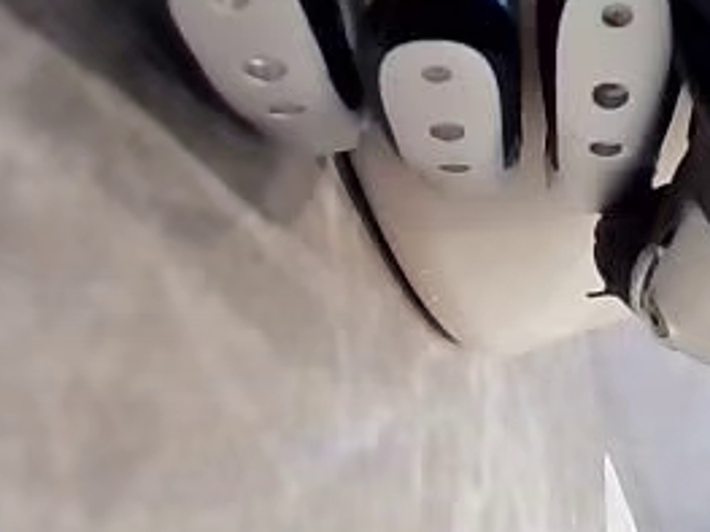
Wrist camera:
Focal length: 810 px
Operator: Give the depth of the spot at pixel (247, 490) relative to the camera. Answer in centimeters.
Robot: around 7.3 cm
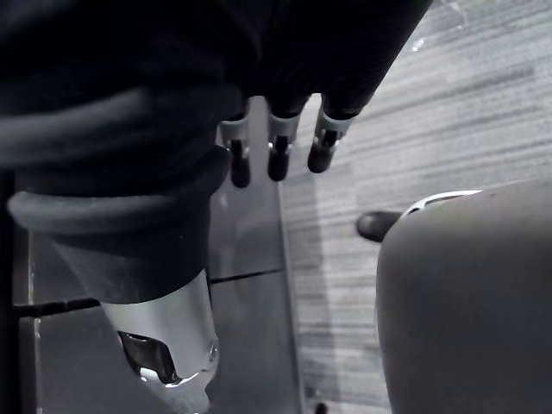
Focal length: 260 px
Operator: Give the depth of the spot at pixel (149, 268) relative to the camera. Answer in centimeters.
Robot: around 5.7 cm
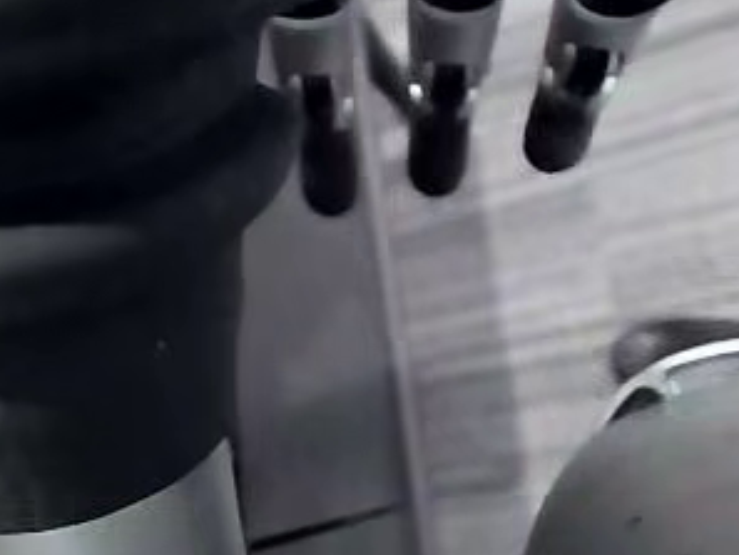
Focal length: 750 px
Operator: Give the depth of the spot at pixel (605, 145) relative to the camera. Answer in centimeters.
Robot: around 57.9 cm
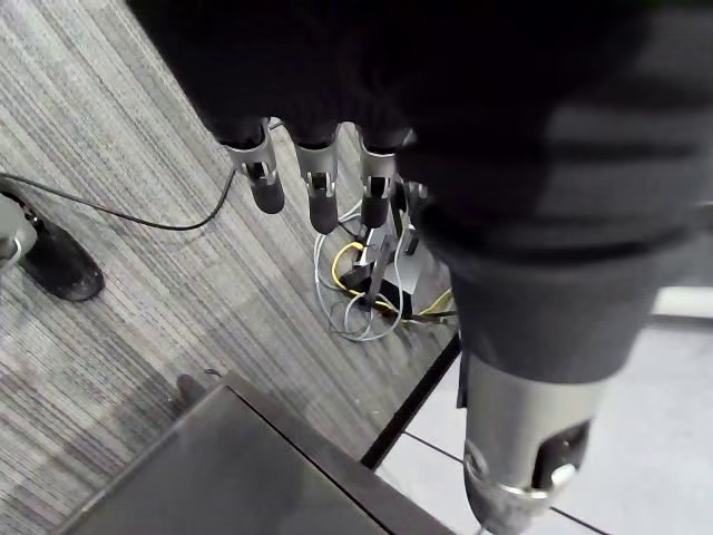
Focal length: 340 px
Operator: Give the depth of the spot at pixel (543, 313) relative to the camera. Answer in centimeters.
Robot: around 5.2 cm
